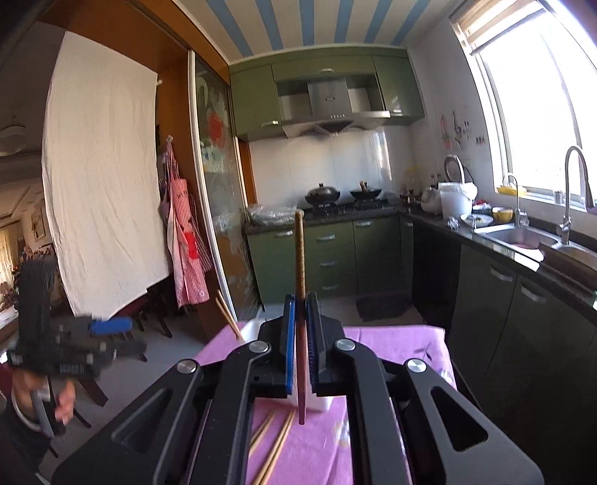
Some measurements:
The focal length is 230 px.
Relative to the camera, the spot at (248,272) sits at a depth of 1.933 m.
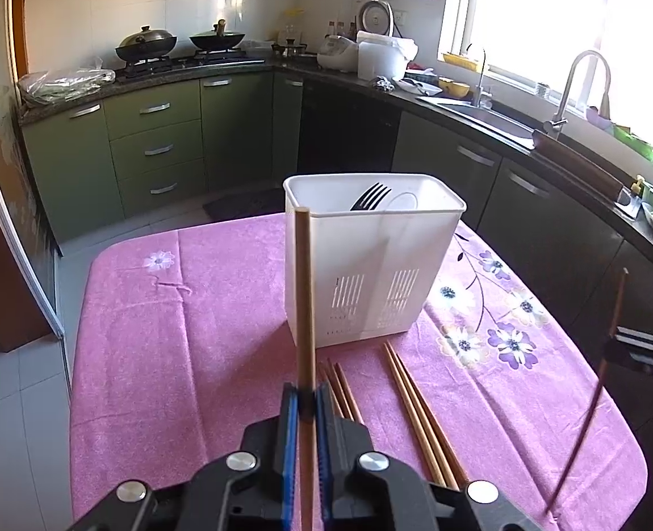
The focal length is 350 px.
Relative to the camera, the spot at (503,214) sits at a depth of 0.919 m.
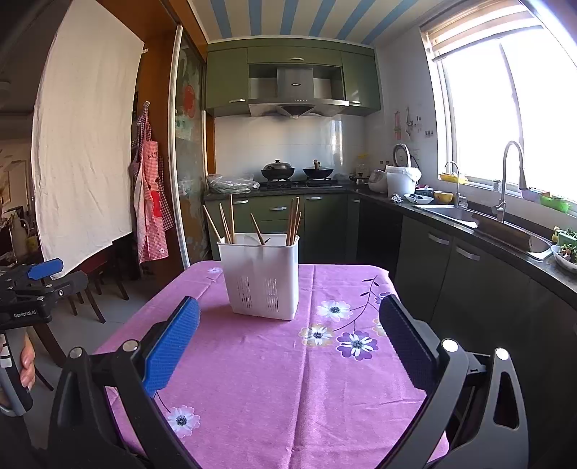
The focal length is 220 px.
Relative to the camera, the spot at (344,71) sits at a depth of 1.714 m.
